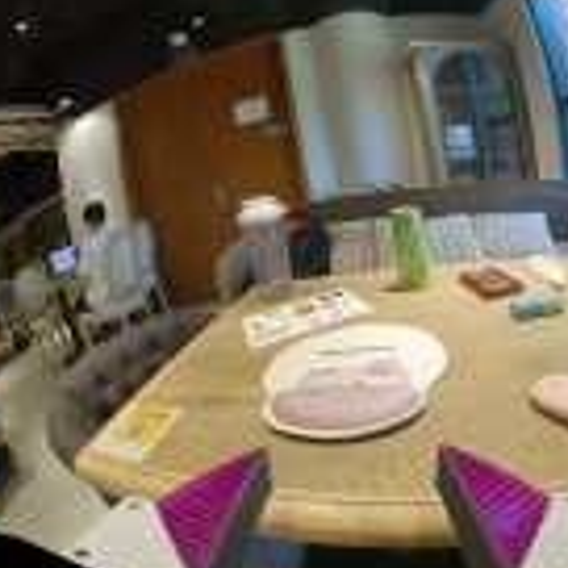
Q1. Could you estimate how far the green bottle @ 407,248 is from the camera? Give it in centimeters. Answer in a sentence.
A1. Relative to the camera, the green bottle @ 407,248 sits at a depth of 62.4 centimeters.

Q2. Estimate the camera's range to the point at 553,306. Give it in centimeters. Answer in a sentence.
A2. The distance between the lens and the point at 553,306 is 41.9 centimeters.

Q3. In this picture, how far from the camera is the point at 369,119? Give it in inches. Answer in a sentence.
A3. The point at 369,119 appears at a camera distance of 110.2 inches.

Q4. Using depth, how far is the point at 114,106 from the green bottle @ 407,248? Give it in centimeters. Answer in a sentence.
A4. From the point at 114,106 to the green bottle @ 407,248 it is 380.4 centimeters.

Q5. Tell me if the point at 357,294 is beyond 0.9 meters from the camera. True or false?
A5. false

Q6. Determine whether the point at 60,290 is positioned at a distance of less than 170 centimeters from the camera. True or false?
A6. false

